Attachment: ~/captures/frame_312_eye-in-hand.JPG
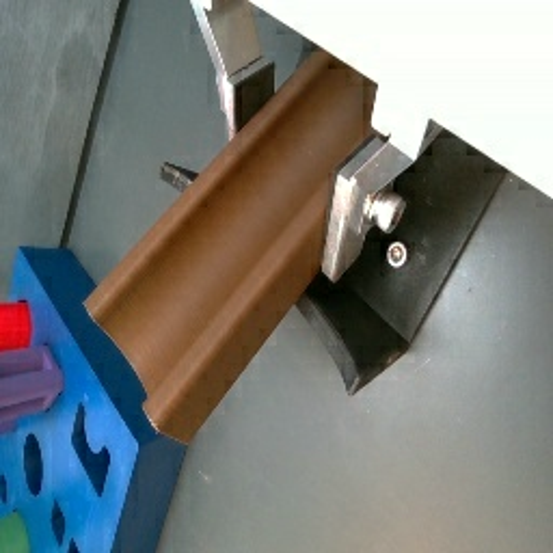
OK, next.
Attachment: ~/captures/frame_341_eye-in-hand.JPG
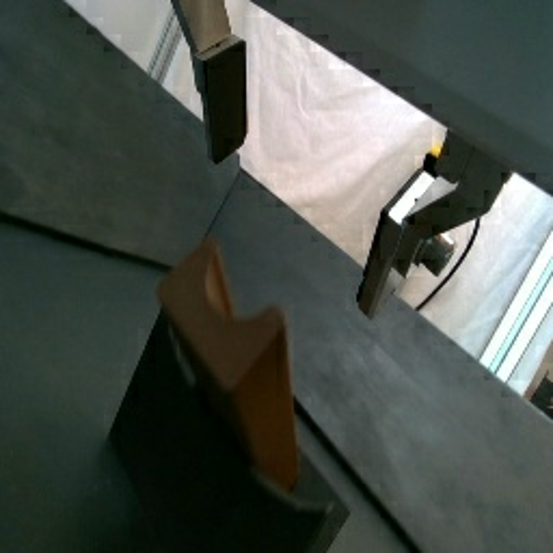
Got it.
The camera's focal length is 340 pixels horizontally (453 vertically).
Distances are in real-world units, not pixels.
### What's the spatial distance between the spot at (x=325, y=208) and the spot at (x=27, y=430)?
53.5 cm

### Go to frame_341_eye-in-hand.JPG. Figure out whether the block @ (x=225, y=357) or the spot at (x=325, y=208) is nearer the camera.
The block @ (x=225, y=357)

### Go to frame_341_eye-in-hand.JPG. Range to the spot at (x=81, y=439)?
18.9 cm

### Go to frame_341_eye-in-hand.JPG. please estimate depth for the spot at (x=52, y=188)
34.2 cm

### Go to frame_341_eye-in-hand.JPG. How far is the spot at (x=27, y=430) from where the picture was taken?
17.3 cm

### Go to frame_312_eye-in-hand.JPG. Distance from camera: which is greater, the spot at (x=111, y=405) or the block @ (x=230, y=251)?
The spot at (x=111, y=405)

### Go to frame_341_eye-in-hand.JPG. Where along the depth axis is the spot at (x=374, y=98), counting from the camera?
64.8 cm

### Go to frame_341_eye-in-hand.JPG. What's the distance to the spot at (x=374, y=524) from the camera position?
31.0 cm

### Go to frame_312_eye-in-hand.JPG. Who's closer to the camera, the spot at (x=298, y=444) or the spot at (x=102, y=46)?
The spot at (x=298, y=444)

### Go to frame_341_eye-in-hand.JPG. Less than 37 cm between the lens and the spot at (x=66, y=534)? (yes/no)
Yes

